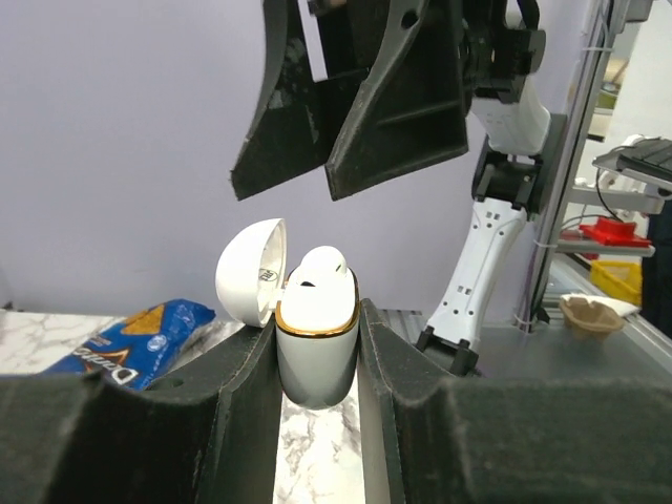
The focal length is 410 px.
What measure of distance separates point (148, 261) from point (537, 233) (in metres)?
0.743

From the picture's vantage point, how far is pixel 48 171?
0.725 meters

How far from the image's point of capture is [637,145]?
0.608 metres

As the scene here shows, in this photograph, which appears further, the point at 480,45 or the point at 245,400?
the point at 480,45

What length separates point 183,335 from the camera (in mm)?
649

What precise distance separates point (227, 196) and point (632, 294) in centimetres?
244.2

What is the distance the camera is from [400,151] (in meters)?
0.185

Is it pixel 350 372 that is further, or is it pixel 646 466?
pixel 350 372

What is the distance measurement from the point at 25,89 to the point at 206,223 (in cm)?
35.5

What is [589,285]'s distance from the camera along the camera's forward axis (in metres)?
1.046

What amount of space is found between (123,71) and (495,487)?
0.795m

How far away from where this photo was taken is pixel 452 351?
0.499 metres

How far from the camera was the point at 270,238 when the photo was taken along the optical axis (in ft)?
0.417

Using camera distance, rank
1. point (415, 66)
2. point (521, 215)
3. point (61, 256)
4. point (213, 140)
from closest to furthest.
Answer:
point (415, 66)
point (521, 215)
point (213, 140)
point (61, 256)

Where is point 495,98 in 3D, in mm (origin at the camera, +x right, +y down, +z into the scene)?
(136, -138, 355)

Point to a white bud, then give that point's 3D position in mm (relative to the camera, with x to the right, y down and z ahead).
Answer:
[318, 265], at (-6, 3, 132)

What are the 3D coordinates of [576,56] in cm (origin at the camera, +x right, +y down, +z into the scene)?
(38.3, -32.3, 65.4)

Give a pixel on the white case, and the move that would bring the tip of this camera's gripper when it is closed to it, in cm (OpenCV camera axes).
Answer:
(315, 347), offset (0.1, 0.3, -4.8)

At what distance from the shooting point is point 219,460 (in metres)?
0.065
